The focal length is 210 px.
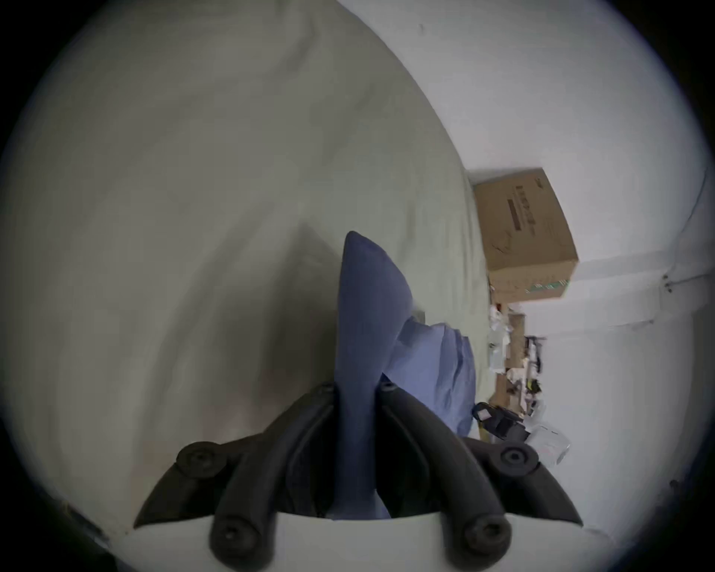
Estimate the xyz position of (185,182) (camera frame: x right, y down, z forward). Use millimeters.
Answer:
(-90, -54, 77)

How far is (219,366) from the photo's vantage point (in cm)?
8.7

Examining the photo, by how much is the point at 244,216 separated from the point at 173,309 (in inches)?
2.48

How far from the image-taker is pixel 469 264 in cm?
53.4

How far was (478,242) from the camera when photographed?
79.2 centimetres

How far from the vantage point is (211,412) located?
0.258 ft

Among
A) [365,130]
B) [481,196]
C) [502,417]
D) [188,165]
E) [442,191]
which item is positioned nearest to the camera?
[188,165]

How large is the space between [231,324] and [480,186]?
141.1 cm

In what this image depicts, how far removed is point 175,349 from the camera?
7.1cm

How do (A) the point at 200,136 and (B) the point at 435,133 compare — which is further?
(B) the point at 435,133

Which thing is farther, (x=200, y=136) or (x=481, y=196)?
(x=481, y=196)

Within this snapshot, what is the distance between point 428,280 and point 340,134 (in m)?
0.218

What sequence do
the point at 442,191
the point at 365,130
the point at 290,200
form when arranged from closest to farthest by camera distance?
the point at 290,200, the point at 365,130, the point at 442,191

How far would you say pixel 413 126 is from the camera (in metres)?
0.360

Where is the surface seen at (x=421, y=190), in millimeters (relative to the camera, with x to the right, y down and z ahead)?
(105, -159, 317)

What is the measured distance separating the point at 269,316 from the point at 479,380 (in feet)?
2.423

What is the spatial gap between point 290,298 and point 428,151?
0.465 metres

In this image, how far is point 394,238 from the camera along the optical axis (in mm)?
226

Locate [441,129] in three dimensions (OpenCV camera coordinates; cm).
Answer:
(33.8, -63.5, 65.8)

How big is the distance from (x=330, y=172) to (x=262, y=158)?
6.2 centimetres

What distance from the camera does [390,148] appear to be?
252 mm

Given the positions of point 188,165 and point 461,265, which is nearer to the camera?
point 188,165

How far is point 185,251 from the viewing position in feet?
0.260
